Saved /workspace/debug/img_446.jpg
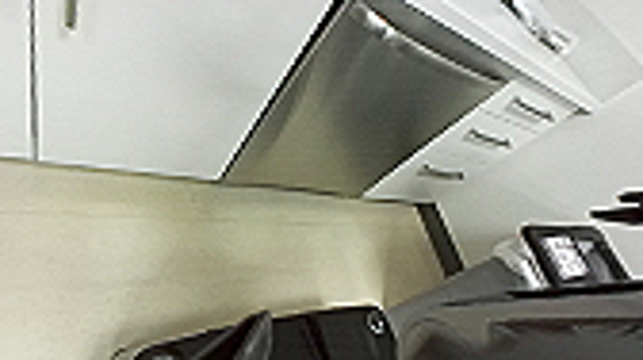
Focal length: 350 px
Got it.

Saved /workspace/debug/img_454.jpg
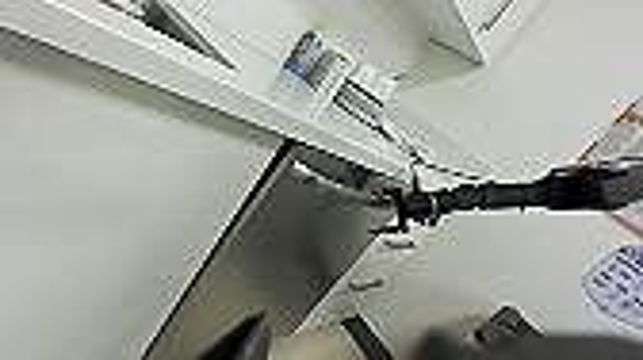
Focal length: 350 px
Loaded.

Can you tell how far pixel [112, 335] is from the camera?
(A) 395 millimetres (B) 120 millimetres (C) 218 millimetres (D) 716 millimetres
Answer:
D
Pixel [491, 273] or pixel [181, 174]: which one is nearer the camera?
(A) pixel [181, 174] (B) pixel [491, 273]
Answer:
A
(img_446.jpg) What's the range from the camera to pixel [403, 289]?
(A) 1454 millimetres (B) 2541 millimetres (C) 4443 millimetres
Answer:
A
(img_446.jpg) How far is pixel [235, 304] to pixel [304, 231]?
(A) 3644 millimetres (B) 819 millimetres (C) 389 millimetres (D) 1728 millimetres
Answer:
C
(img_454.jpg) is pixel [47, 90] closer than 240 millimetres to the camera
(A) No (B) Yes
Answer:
A
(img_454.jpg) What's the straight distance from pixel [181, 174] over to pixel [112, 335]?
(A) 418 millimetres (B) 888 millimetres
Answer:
A
